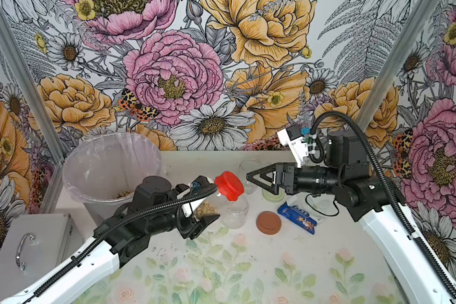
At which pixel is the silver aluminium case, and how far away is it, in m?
(26, 238), 0.770 m
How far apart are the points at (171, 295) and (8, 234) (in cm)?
48.5
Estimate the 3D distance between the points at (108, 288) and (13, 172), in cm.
47.7
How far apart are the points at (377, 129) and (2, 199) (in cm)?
127.0
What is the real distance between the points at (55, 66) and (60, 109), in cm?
17.9
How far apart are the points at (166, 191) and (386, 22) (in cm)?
85.9
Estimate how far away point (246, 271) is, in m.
0.916
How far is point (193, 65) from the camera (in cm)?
98.3
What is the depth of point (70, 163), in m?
0.835
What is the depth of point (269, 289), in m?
0.888
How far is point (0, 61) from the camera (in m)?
0.893
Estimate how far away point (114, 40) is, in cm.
91.8
